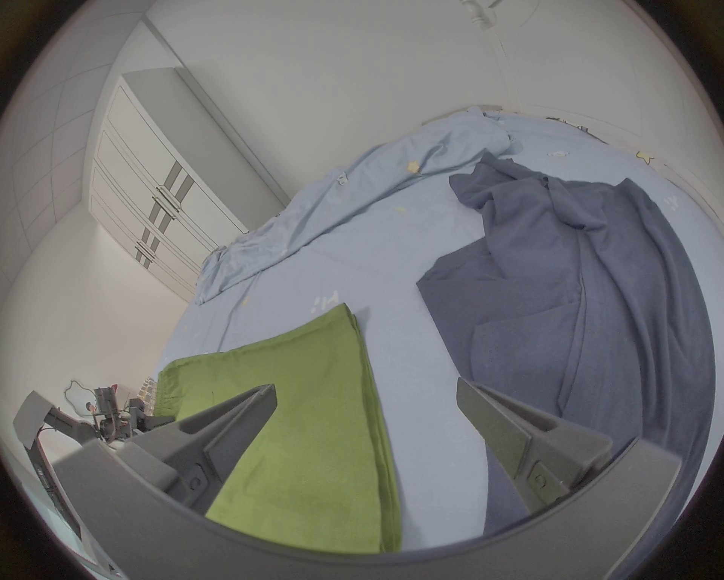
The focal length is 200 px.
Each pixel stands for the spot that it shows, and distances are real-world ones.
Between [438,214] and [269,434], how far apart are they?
0.387 m

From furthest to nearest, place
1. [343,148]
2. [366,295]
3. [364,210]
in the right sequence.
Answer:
[343,148] > [364,210] > [366,295]

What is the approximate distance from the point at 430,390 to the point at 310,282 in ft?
0.904

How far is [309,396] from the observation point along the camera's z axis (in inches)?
7.61

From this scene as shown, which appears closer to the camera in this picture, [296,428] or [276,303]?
[296,428]

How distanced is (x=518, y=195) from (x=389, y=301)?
0.212 m

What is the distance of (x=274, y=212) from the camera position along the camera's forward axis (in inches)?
53.87

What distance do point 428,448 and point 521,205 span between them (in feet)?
0.880

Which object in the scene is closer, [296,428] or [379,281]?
[296,428]

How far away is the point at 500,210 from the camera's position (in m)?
0.194

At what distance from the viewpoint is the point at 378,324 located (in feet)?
0.719

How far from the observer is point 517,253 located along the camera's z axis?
0.535 ft

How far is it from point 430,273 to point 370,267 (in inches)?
3.85

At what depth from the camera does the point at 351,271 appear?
0.310 metres

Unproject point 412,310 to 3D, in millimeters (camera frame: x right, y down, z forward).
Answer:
(57, 22, 208)

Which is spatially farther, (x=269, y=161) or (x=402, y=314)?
(x=269, y=161)

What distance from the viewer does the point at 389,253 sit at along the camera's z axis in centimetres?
29.3

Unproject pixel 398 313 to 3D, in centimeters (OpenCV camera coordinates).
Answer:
(4.2, 2.6, 21.4)

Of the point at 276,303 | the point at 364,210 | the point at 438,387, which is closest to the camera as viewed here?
the point at 438,387

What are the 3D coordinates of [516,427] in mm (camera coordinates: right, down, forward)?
(50, 44, 44)

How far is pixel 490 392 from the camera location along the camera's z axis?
67 millimetres

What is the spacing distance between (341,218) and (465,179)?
28.2 centimetres

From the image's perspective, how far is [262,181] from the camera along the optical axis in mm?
1322
